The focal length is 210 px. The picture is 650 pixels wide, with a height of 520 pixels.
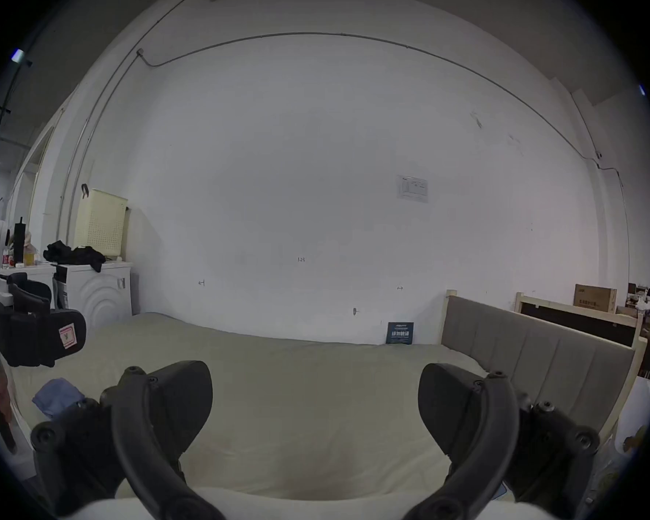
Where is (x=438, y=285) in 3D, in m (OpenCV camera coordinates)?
(0.745, 0.163, 1.227)

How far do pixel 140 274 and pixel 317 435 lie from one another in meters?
1.62

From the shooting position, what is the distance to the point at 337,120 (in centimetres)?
122.9

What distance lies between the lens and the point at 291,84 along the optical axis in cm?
122.5

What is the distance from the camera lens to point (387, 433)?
0.43 meters

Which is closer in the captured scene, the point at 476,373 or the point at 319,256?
the point at 476,373

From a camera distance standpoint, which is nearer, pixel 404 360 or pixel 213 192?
pixel 404 360

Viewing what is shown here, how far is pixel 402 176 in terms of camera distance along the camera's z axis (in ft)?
4.05

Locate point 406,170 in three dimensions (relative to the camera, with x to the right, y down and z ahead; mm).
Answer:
(544, -593, 1236)

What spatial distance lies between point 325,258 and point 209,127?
1.33 meters

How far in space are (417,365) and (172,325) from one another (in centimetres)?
138.3

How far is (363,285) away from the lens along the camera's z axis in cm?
121.4

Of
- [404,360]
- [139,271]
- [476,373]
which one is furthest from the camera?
[139,271]

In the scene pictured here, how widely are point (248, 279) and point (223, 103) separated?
55.20 inches

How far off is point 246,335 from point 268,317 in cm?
17.7

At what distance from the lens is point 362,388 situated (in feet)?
2.19

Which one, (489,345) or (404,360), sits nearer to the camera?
(489,345)

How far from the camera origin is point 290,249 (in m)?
1.21

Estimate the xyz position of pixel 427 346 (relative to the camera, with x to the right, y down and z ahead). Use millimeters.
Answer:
(625, 516, 1098)

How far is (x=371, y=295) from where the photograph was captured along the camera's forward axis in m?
1.21

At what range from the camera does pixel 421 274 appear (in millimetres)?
1225

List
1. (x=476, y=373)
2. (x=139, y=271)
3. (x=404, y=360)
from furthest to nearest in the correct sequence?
1. (x=139, y=271)
2. (x=404, y=360)
3. (x=476, y=373)

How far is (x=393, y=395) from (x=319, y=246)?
0.87 meters
